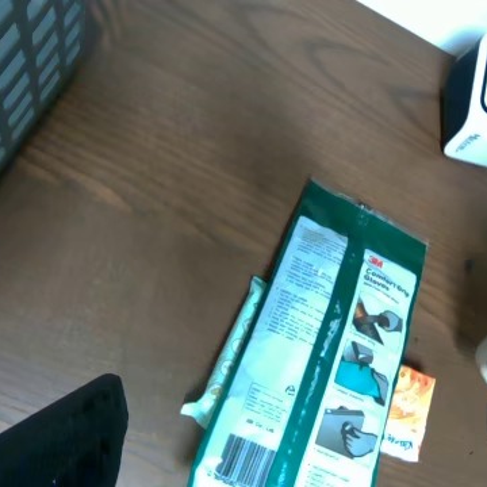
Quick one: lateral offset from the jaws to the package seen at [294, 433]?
0.007 m left
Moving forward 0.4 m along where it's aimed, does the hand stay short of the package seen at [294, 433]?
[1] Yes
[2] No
[2] No
